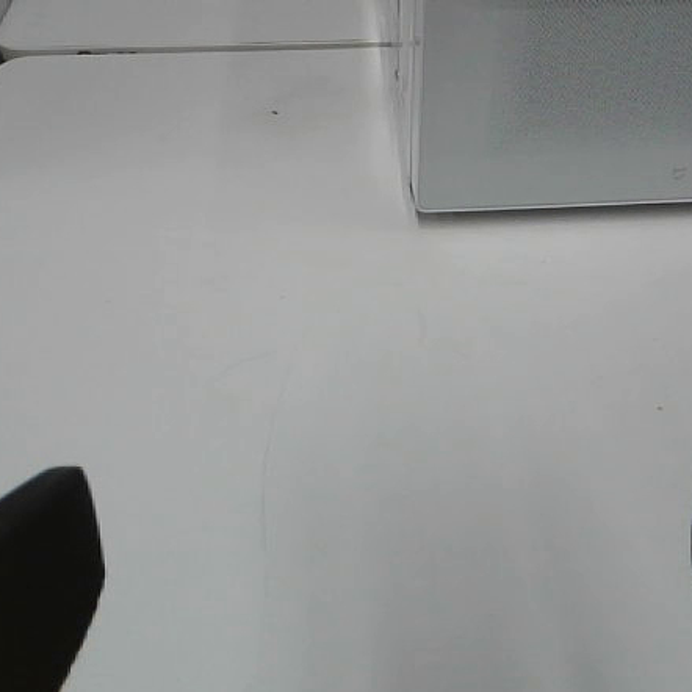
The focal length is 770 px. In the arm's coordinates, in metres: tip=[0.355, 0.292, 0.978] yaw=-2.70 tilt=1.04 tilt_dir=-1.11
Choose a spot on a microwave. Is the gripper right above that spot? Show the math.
Microwave: at (536, 102)
Spot straight below the gripper: below the image
Offset right in the image ≈ 0.083 m
Offset up in the image ≈ 0.360 m
Image right, in the arm's axes = (cos(yaw), sin(yaw)) = (cos(-2.70), sin(-2.70)) = (-0.904, -0.427)
Image up, in the arm's axes = (-sin(yaw), cos(yaw)) = (0.427, -0.904)
Move = offset right × image right + offset up × image up = 0.083 × (-0.904, -0.427) + 0.360 × (0.427, -0.904) = (0.079, -0.361) m
Target = tip + move = (0.355, 0.292) + (0.079, -0.361) = (0.434, -0.069) m
Distance to move = √(0.079² + (-0.361)²) = 0.370 m
Lined up (within 0.02 m)? 0.370 ≥ 0.02, so no
